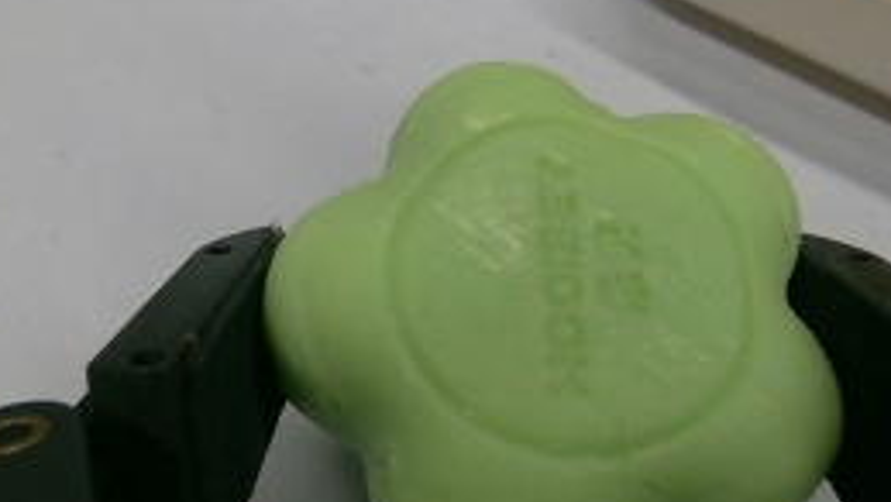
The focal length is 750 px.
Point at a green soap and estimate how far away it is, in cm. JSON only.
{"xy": [541, 342], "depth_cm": 7.0}
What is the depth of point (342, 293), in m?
0.07
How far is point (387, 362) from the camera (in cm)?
7.0
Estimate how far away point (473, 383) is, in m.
0.07
